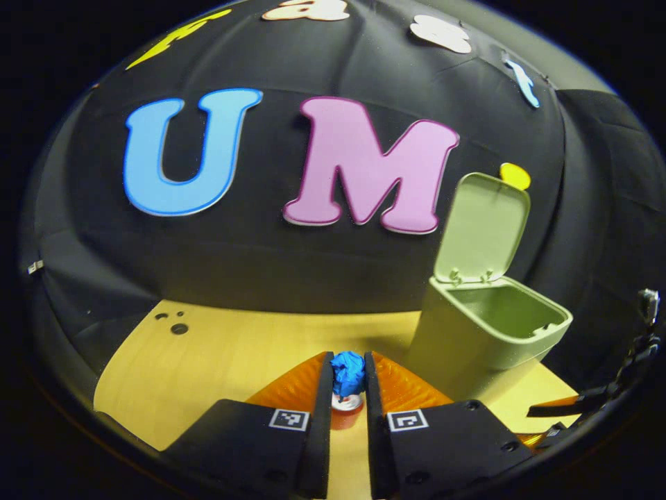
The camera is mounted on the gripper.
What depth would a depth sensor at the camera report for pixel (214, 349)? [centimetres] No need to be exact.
around 43 centimetres

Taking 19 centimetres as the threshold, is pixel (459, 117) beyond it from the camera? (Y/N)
Y

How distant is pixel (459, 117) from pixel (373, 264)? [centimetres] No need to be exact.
around 47 centimetres

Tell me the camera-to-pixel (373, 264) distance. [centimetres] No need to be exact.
around 52 centimetres

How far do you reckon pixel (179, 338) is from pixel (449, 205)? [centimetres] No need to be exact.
around 77 centimetres

